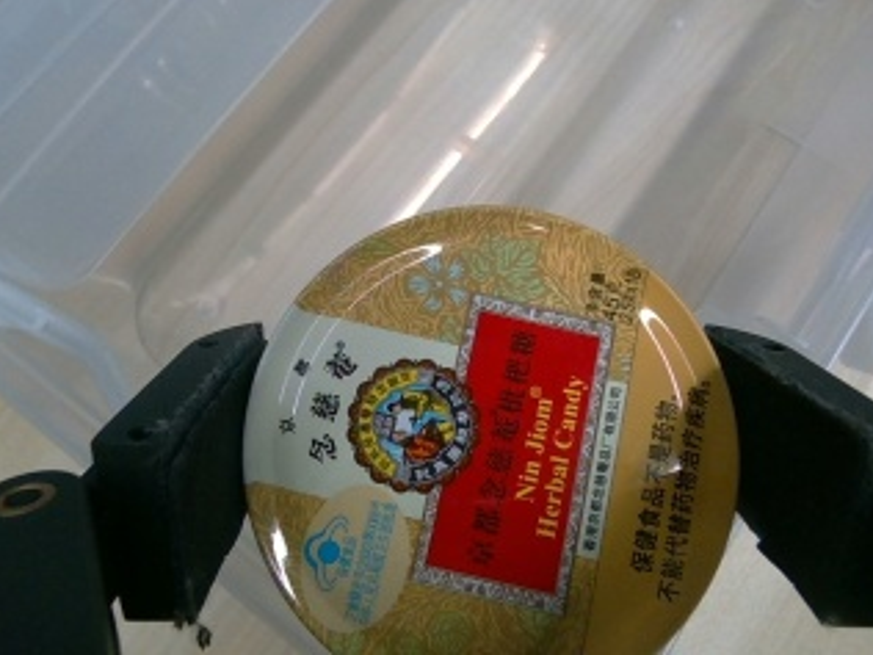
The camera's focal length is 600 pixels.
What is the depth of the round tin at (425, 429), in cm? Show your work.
True size ≈ 6.6 cm
Endpoints: (247, 429), (733, 429)
Size in the image = 733 - 247 = 486 px
Distance = focal length · true size / size in the image = 600 · 6.6 / 486 = 8.1 cm
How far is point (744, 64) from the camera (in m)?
0.244
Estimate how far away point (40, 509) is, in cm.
6.1
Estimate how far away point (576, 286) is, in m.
0.082
